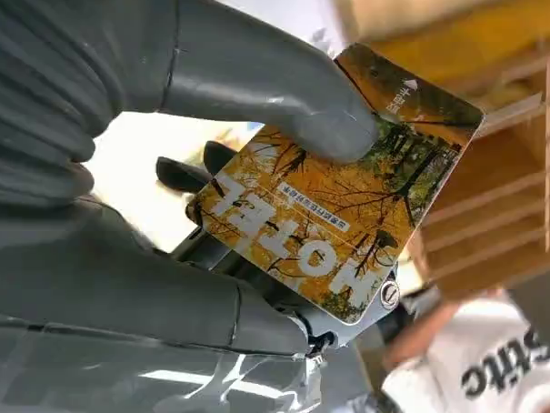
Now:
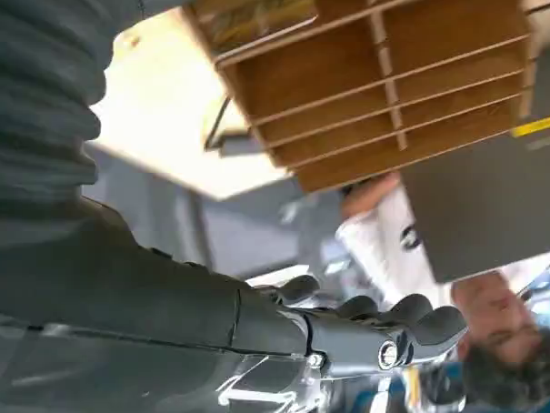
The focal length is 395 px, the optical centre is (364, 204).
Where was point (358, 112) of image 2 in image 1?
[515, 210]
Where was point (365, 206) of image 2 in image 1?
[413, 351]
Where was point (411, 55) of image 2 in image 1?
out of view
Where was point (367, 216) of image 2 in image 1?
[418, 362]
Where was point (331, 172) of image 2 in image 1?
[476, 279]
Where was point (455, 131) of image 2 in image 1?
out of view
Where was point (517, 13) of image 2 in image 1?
out of view
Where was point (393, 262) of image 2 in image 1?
out of view
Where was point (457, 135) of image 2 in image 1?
out of view
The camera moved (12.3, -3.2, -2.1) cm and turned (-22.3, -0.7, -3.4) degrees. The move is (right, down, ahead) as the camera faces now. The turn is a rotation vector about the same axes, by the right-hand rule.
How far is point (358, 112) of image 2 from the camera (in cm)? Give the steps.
Same point in image 1: (515, 210)
Lens distortion: small
Without the rotation = (515, 210) rotated by (22.3, 0.7, 3.4) degrees = (535, 59)
Disparity in x = 535 - 358 = 177 px
Pixels from centre = 535 - 364 = 171 px
Depth = (focal length * move right - pixels from centre * move ahead) / disparity = (395 * 12.3 - 171 * (-2.1)) / 177 = (4858.5 - (-359.1)) / 177 = 5217.6 / 177 = 29.5 cm
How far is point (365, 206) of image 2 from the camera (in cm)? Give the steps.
Same point in image 1: (413, 351)
Lens distortion: small
Without the rotation = (413, 351) rotated by (22.3, 0.7, 3.4) degrees = (411, 194)
Disparity in x = 411 - 365 = 46 px
Pixels from centre = 411 - 364 = 47 px
Depth = (focal length * move right - pixels from centre * move ahead) / disparity = (395 * 12.3 - 47 * (-2.1)) / 46 = (4858.5 - (-98.7)) / 46 = 4957.2 / 46 = 107.8 cm
